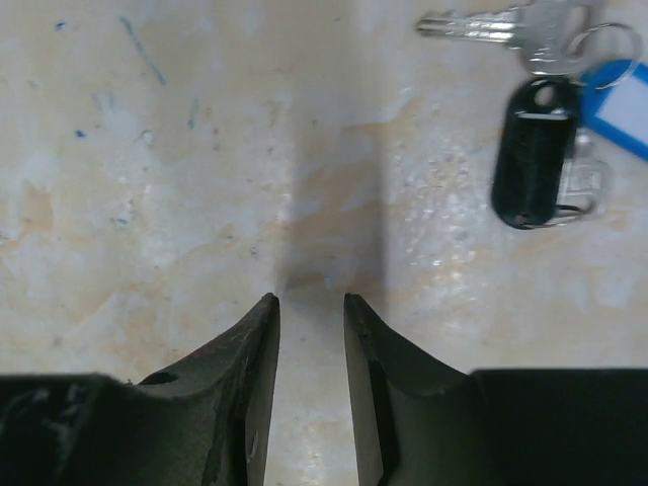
Taking depth into account, the spot at [483, 174] and the spot at [557, 249] are four centimetres apart.
The spot at [470, 139] has a depth from the camera of thirteen centimetres.
The distance from the camera to the spot at [483, 174] is fourteen centimetres.
The spot at [557, 249] has a depth from the camera of fourteen centimetres.
In this image, the depth of the spot at [184, 18] is roughly thirteen centimetres.
